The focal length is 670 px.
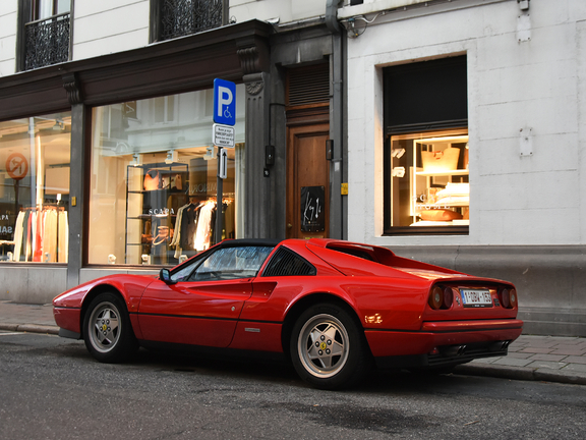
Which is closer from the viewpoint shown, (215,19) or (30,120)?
(215,19)

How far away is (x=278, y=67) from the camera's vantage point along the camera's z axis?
1169 cm

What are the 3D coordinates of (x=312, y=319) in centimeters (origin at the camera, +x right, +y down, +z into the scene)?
(16, 80, 543)

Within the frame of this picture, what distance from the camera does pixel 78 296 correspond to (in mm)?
7040

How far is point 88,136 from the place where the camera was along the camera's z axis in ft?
47.2

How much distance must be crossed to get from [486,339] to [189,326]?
2.61m

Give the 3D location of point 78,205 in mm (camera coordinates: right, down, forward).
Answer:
(-4513, -311, 14166)

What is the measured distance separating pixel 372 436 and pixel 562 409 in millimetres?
1645

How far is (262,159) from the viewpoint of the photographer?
11.6 metres

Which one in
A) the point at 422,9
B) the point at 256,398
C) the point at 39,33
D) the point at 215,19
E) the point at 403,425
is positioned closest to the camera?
the point at 403,425

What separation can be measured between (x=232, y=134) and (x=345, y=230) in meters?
2.65

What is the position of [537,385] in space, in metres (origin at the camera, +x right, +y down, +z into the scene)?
(2.13, 1.44, 5.86)

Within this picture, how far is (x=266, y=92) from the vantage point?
38.2 feet

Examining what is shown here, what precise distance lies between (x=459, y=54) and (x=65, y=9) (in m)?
9.34

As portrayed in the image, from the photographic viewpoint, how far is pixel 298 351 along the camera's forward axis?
5.49 metres

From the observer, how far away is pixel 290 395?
5.20 metres

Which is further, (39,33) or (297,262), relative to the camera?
(39,33)

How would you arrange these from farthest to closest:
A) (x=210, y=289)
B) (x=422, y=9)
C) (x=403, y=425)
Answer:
(x=422, y=9) > (x=210, y=289) > (x=403, y=425)

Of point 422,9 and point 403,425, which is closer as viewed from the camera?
point 403,425

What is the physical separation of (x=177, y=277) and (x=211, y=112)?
274 inches

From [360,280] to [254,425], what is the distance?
61.0 inches

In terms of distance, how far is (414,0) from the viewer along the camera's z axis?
396 inches

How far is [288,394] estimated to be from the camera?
17.2ft
